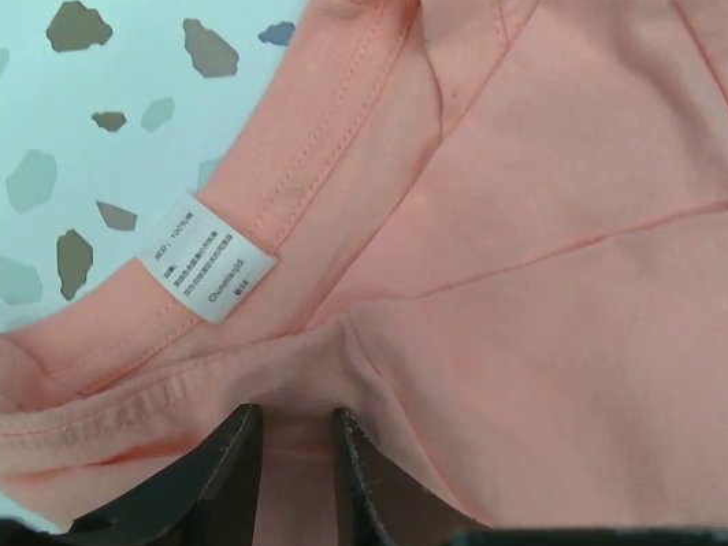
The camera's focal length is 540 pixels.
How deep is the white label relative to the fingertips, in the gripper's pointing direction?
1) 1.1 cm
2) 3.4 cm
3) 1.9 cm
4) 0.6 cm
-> 2
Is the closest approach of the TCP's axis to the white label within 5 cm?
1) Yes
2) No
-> 1
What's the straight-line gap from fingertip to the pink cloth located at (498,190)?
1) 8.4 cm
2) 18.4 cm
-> 1
